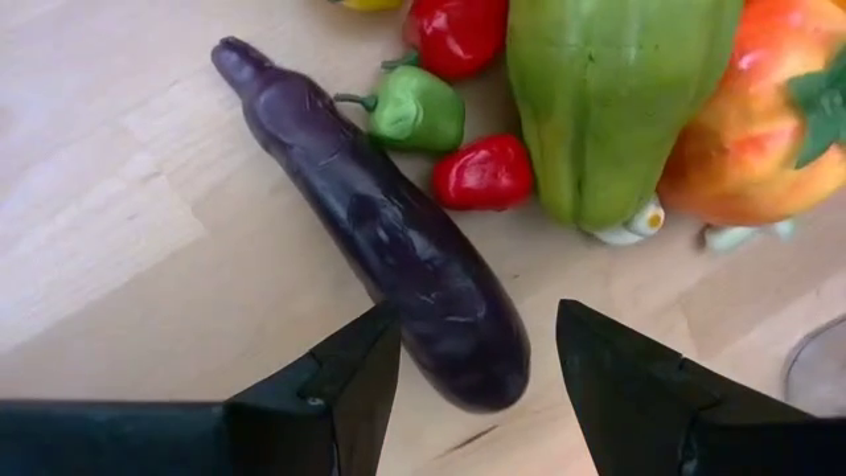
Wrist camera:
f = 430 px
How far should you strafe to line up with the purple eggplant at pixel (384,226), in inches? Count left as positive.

0.9

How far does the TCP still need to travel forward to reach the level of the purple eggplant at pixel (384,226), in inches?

0.9

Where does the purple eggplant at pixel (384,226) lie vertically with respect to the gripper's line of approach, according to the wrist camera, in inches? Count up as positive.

0.7

